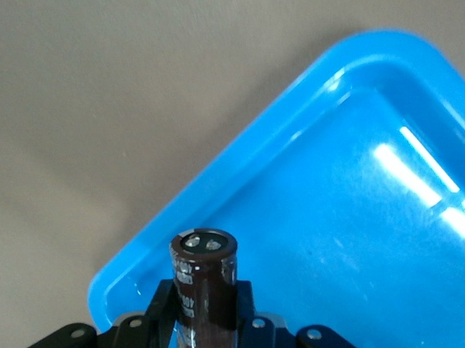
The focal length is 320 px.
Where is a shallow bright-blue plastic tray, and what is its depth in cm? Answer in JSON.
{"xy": [349, 196], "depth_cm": 19.3}
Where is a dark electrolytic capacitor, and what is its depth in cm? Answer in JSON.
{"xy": [202, 252], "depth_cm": 13.8}
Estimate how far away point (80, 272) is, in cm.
25.3
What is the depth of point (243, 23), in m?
0.182
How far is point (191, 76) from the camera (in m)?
0.196
